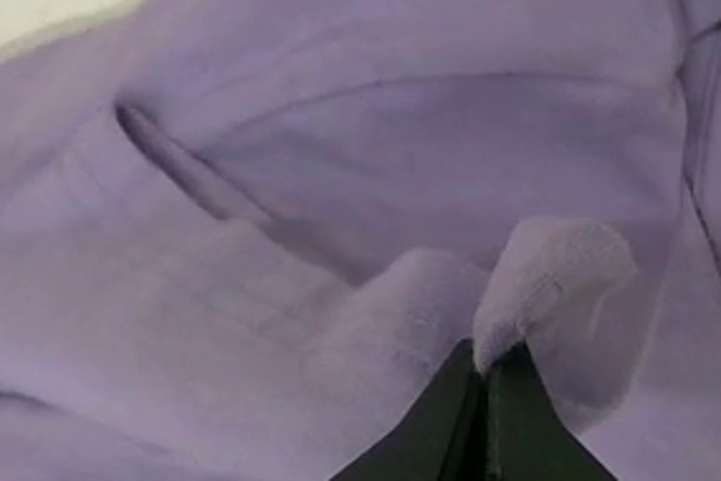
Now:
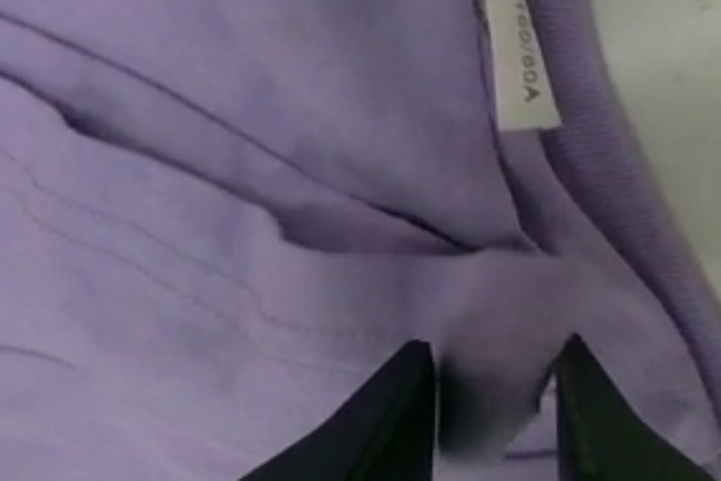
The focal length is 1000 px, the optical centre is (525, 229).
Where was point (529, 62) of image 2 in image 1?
out of view
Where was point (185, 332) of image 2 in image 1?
out of view
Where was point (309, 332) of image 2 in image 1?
out of view
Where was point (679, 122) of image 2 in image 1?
out of view
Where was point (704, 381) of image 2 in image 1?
out of view
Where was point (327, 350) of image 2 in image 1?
out of view
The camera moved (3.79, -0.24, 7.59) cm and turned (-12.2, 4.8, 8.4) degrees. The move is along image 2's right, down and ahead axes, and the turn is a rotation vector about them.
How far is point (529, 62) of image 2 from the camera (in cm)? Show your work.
Same point in image 1: out of view, so can't triangulate
Depth by eye ≈ 15.0 cm
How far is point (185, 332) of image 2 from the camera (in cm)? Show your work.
Same point in image 1: out of view, so can't triangulate
Depth by eye ≈ 21.4 cm
